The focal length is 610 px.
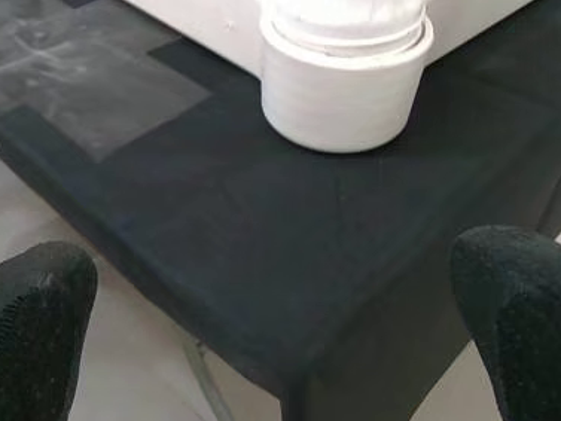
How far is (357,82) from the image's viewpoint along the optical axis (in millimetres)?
198

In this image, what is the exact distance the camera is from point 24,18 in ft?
0.924

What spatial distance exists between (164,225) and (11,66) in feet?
0.399

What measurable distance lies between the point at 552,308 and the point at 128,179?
0.508 feet

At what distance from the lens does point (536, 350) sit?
0.266 ft

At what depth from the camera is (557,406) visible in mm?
78

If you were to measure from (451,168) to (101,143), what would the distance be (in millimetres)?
126

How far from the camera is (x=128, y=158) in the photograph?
0.694 feet

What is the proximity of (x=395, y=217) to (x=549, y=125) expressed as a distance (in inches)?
3.41

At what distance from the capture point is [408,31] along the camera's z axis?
197 millimetres

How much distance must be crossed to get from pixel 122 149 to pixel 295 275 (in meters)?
0.082

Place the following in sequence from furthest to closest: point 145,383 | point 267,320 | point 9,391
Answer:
point 145,383, point 267,320, point 9,391

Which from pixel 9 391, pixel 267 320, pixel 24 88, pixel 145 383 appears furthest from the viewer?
pixel 145 383

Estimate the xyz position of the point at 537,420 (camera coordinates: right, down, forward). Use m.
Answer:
(0.034, 0.028, 0.083)

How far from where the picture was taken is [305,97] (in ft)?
0.682

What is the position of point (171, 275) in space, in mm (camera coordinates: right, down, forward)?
(-33, 20, 180)

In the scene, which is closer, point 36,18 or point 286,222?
point 286,222

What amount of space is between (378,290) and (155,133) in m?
0.101

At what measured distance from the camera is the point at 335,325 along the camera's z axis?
0.565 feet

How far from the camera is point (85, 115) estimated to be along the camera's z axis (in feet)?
0.752

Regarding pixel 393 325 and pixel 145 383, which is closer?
pixel 393 325

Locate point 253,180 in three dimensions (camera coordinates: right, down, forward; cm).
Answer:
(-0.9, -1.0, 20.6)

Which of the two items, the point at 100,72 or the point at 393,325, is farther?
the point at 100,72
